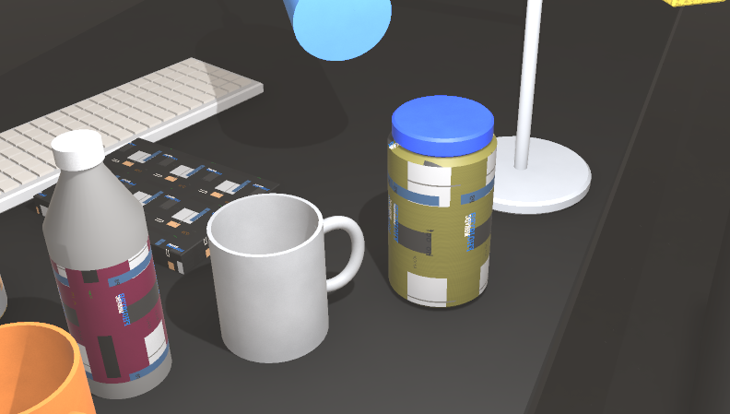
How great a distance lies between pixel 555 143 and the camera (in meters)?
0.881

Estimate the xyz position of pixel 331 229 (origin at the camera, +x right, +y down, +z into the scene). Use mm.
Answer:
(-25, 16, 642)

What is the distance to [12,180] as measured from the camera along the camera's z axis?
0.835 metres

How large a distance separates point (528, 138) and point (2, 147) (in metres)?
0.534

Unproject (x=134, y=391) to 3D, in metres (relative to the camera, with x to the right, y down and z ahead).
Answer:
(-0.162, 0.129, 0.605)

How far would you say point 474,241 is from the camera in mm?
651

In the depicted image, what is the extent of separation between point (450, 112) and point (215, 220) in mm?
189

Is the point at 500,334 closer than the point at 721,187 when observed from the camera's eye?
Yes

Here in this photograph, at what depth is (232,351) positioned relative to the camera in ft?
2.112

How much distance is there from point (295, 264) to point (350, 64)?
55.4 cm

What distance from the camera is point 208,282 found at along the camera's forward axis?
71.8 centimetres

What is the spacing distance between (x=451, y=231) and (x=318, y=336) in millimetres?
126

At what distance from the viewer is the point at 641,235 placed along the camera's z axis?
1828mm

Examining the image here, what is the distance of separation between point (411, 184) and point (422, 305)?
4.37 inches

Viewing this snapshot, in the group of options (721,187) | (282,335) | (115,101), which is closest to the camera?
(282,335)

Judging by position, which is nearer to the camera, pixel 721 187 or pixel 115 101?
pixel 115 101

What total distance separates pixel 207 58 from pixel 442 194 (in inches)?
23.59

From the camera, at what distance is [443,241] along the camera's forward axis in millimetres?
642

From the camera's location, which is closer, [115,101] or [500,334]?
[500,334]

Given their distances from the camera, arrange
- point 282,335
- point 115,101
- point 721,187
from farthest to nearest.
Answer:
point 721,187, point 115,101, point 282,335

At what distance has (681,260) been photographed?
5.743 feet

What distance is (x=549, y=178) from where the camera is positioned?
0.822 m

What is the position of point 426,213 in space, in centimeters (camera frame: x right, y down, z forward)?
(4.5, 0.5, 63.2)
